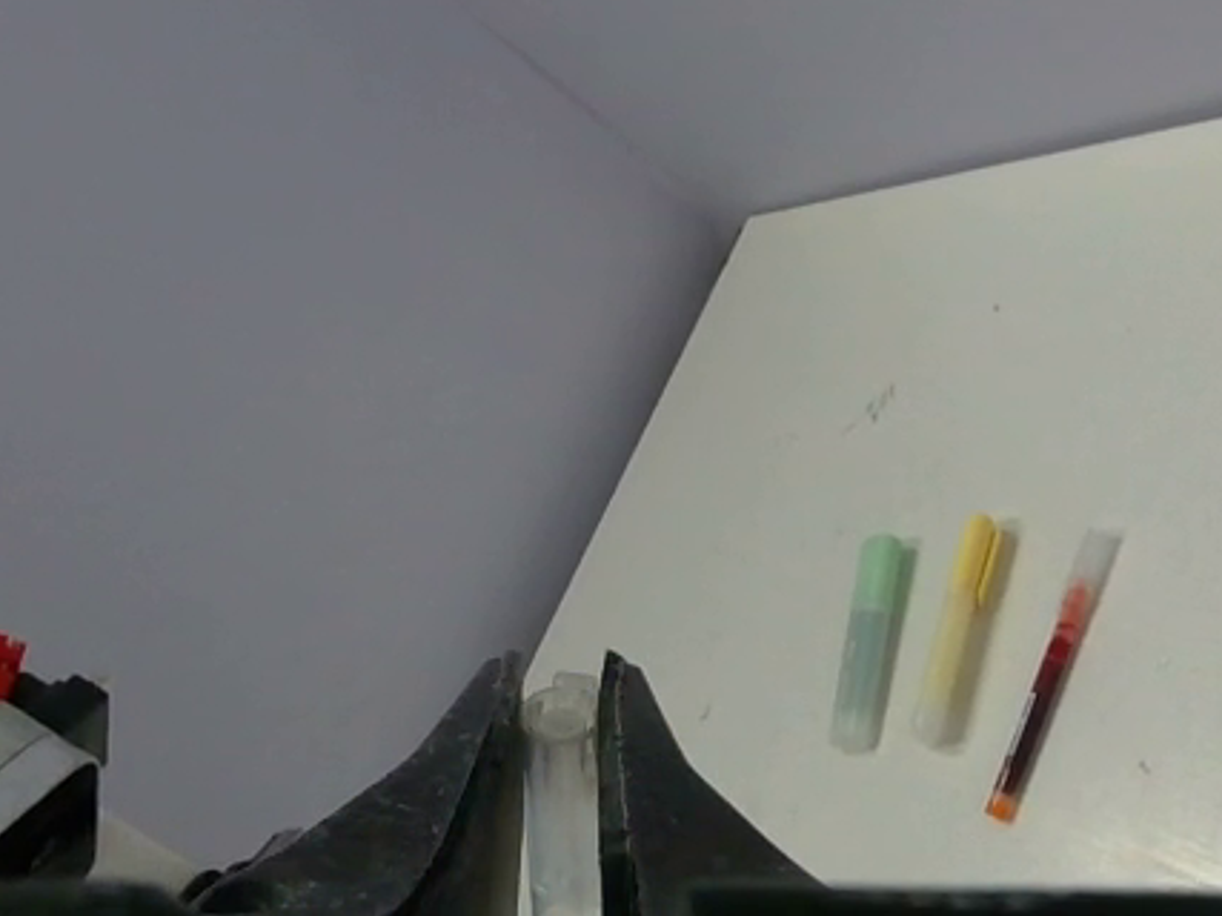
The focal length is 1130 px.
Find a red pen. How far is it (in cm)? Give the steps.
Position in the image: (1100, 548)
Edges: (996, 819), (1105, 530)
Size in pixels = sqrt((1105 - 996)^2 + (819 - 530)^2) = 309 px
Physical size ≈ 14.3 cm
Distance = focal length * physical size / size in pixels = 1130 * 14.3 / 309 = 52.3 cm
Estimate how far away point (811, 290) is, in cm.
79.8
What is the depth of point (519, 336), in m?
0.885
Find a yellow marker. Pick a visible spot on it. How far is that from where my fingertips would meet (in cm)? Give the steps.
Where the fingertips would meet: pixel (563, 690), depth ≈ 14.9 cm
Yellow marker: pixel (977, 556), depth ≈ 55.4 cm
Forward = object depth - fingertip depth = 55.4 - 14.9 = 40.5 cm
Right of the fingertips ≈ 18.9 cm
Down from the fingertips ≈ -1.5 cm
Distance = sqrt(forward^2 + right^2 + down^2) = sqrt(40.5^2 + 18.9^2 + (-1.5)^2) = 44.7 cm
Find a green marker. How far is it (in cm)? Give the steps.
Position in the image: (882, 553)
Edges: (853, 752), (884, 537)
Size in pixels = sqrt((884 - 853)^2 + (752 - 537)^2) = 217 px
Physical size ≈ 11.7 cm
Distance = focal length * physical size / size in pixels = 1130 * 11.7 / 217 = 60.9 cm
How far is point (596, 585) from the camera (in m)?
0.849
